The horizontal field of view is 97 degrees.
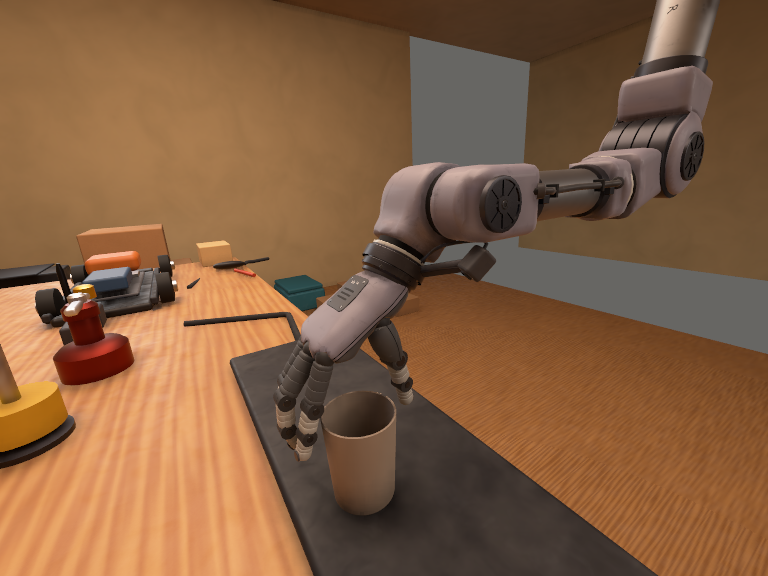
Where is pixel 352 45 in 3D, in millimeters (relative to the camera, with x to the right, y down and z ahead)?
(-320, -2461, 3446)

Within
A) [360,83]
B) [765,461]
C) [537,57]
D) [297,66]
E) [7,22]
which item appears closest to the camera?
[765,461]

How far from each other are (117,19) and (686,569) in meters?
4.230

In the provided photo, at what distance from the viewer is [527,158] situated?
5.190 m

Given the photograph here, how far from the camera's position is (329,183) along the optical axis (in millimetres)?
3627

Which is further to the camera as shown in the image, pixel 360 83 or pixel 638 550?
pixel 360 83

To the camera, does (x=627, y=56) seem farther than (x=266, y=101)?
Yes

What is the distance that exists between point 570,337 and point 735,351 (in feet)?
2.901

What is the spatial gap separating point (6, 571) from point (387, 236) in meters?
0.445

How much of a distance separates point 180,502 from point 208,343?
0.429 m

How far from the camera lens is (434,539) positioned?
288mm

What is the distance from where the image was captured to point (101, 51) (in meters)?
2.498

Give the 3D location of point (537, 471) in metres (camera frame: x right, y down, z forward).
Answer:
(0.575, 0.687, 1.271)

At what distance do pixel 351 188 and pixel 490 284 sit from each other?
1.849m

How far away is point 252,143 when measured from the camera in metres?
3.155

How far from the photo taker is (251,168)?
3.196 meters

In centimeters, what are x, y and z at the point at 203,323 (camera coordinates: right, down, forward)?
(-44.7, 8.8, 84.1)

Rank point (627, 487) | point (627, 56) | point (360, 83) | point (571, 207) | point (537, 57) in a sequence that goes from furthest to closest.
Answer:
point (537, 57)
point (627, 56)
point (360, 83)
point (627, 487)
point (571, 207)

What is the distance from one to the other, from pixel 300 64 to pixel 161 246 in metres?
2.276

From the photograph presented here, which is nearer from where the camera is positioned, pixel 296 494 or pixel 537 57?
pixel 296 494

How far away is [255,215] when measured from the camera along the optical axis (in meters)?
3.303

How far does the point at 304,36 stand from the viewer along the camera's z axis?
319.4 centimetres

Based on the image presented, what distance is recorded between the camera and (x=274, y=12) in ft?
9.923
